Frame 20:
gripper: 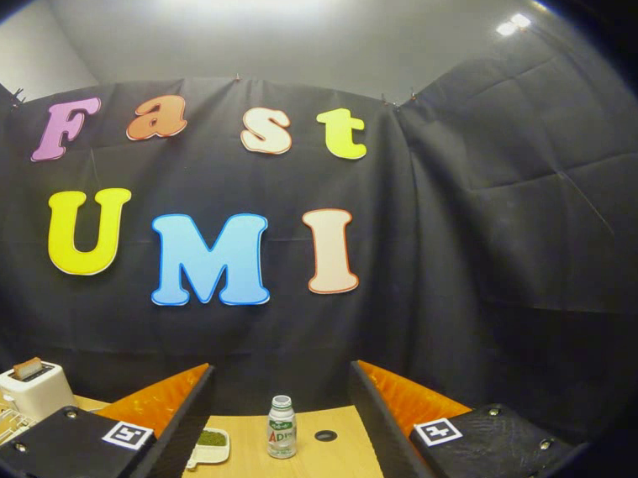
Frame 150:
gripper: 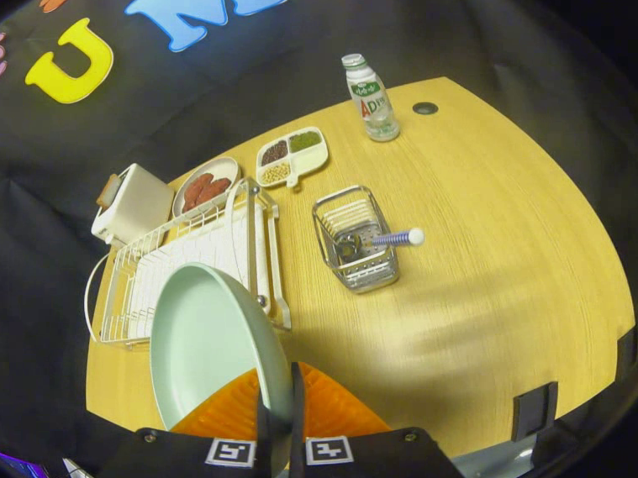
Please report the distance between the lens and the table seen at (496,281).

27cm or so.

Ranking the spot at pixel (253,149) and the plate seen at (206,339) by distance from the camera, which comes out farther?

The spot at pixel (253,149), by depth.

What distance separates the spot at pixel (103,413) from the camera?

Estimated at 35cm.

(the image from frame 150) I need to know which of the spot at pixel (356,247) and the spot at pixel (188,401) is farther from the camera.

Looks like the spot at pixel (356,247).

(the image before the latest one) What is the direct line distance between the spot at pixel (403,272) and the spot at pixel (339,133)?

Somewhere around 61cm.

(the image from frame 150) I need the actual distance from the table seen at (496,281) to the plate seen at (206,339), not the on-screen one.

Straight line: 31cm.

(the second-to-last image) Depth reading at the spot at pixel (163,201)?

Roughly 70cm from the viewpoint.

